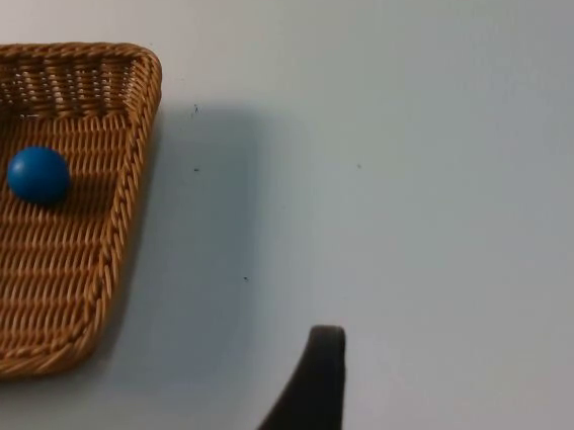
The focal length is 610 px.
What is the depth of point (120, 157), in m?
0.527
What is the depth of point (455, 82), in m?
0.598
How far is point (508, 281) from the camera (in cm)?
45.0
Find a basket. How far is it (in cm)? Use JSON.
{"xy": [82, 100], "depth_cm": 55.3}
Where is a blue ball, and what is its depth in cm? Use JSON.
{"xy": [38, 174], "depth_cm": 46.6}
